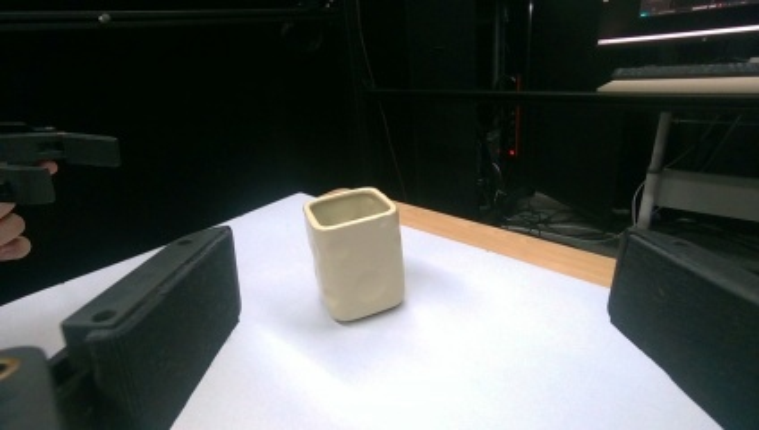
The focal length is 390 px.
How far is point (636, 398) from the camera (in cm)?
27.9
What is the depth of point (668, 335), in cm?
7.5
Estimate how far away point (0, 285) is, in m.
0.990
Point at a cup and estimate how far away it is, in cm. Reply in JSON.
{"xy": [355, 251], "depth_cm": 35.1}
